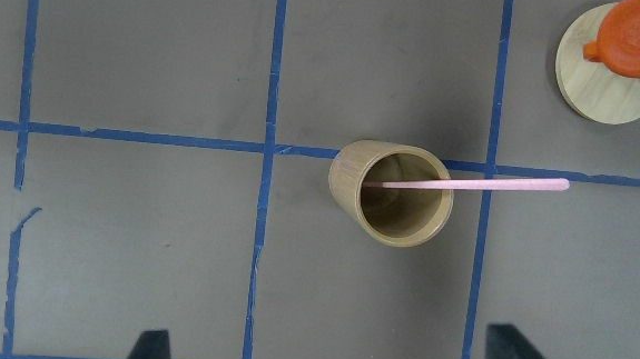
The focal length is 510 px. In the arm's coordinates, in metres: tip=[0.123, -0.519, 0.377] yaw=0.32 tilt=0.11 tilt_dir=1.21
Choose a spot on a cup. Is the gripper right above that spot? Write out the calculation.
Cup: at (401, 217)
Spot straight below the gripper: (273, 204)
Offset right in the image ≈ 0.116 m
Offset up in the image ≈ -0.007 m
Image right, in the arm's axes = (cos(yaw), sin(yaw)) = (cos(0.32), sin(0.32)) = (0.949, 0.315)
Image up, in the arm's axes = (-sin(yaw), cos(yaw)) = (-0.315, 0.949)
Move = offset right × image right + offset up × image up = 0.116 × (0.949, 0.315) + (-0.007) × (-0.315, 0.949) = (0.112, 0.030) m
Target = tip + move = (0.123, -0.519) + (0.112, 0.030) = (0.235, -0.489) m
Distance to move = √(0.112² + 0.030²) = 0.116 m
Lined up (within 0.02 m)? 0.116 ≥ 0.02, so no
